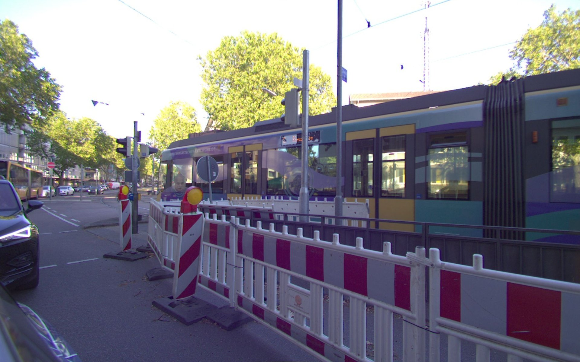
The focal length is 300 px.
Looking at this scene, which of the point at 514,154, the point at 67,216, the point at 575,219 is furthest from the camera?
the point at 67,216

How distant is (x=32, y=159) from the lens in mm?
68538

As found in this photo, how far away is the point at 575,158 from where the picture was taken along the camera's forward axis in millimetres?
4403

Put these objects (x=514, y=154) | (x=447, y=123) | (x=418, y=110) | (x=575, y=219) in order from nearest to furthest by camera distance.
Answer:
1. (x=575, y=219)
2. (x=514, y=154)
3. (x=447, y=123)
4. (x=418, y=110)

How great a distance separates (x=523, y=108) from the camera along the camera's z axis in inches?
189

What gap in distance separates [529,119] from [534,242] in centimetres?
185

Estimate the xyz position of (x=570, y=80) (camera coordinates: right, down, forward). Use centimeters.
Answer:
(436, -149, 462)

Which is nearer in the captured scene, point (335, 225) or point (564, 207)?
point (564, 207)

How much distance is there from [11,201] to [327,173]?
579 centimetres

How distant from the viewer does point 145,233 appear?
9.13m

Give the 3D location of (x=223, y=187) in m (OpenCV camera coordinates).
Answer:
(-2.04, 0.25, 9.98)

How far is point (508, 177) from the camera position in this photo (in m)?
4.88

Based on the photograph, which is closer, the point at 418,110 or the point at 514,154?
the point at 514,154

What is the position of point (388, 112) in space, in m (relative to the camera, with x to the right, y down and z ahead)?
(2.19, -1.40, 6.41)

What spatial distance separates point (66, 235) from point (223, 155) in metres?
5.17

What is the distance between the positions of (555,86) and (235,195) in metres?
7.55

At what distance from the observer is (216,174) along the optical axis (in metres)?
7.26

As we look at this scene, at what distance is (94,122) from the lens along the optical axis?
231 feet

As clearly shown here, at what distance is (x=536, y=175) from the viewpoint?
15.3ft

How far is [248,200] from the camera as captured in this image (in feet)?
28.8

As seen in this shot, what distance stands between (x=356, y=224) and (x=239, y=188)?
18.5 ft

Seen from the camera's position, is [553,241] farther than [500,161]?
No

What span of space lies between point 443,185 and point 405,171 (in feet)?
2.37
